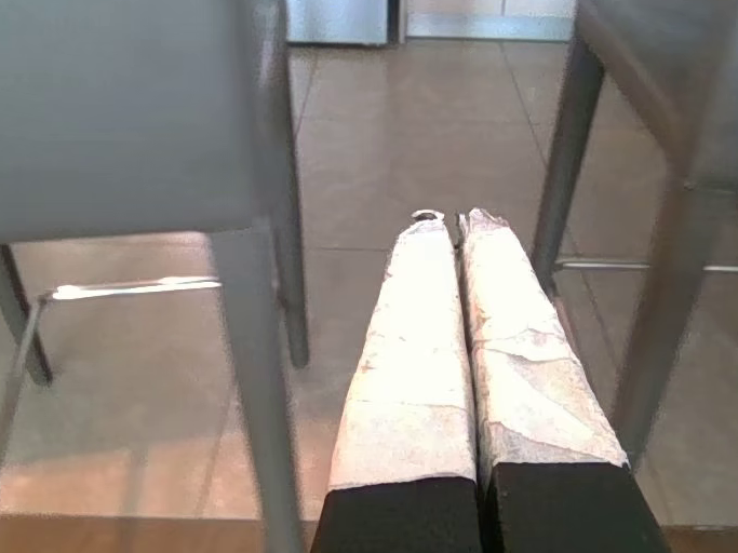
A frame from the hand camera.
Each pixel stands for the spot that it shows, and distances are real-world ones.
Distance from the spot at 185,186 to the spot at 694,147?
354 millimeters.

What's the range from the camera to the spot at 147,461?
936 millimeters.

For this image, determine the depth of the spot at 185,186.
421 millimeters.

